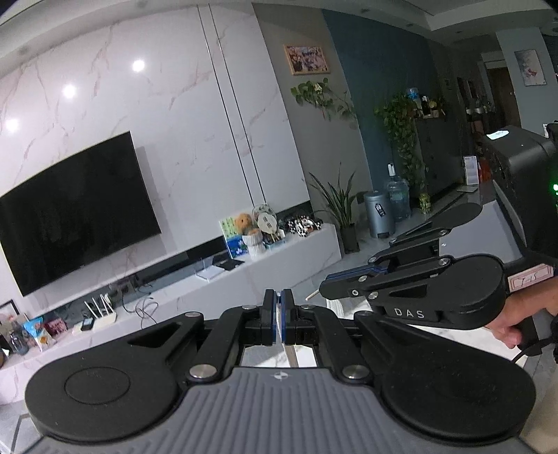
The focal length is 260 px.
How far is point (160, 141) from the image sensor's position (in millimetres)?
1557

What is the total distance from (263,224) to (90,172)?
4.132 ft

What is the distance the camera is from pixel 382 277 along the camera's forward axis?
15.6 centimetres

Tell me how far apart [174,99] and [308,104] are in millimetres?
1119

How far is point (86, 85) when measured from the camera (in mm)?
1208

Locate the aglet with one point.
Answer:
(311, 295)

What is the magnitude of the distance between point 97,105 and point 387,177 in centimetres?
265.0

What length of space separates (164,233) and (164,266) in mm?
237

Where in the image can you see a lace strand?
[290, 353]

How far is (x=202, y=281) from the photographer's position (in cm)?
164.0

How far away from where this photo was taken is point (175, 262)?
172.7 cm

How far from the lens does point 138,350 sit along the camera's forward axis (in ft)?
0.211

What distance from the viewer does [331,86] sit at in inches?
83.44

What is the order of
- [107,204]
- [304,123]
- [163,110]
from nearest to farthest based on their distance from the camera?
1. [107,204]
2. [163,110]
3. [304,123]

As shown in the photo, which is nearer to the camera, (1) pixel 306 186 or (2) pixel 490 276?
(2) pixel 490 276

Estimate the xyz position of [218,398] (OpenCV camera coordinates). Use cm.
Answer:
(-1.3, 3.5, 4.7)

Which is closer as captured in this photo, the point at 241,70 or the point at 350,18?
the point at 241,70

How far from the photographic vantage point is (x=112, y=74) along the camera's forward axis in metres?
1.283

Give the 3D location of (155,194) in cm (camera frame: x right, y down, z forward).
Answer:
(-83.7, -26.5, 159.7)
